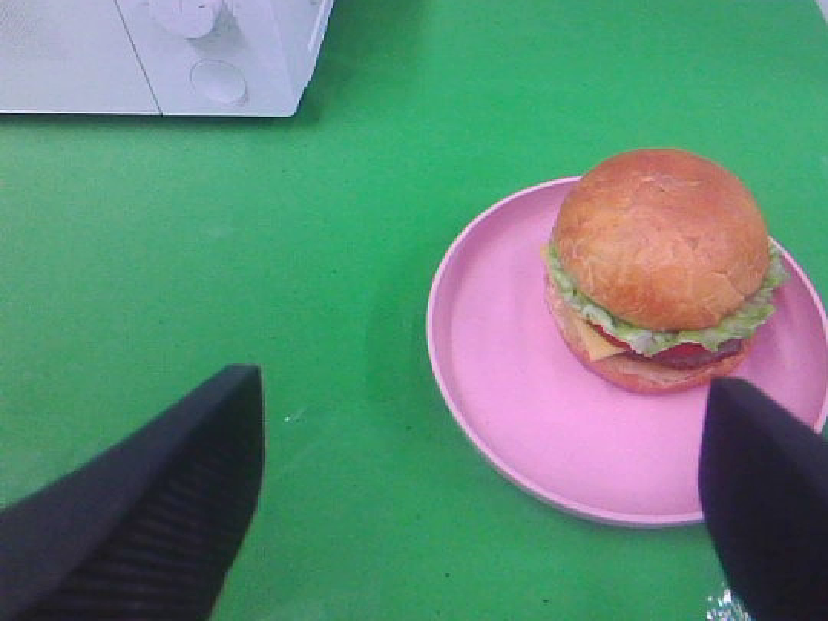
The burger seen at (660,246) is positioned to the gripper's right.
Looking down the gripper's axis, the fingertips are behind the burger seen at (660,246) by 225 millimetres.
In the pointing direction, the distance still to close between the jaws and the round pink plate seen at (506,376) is 246 millimetres.
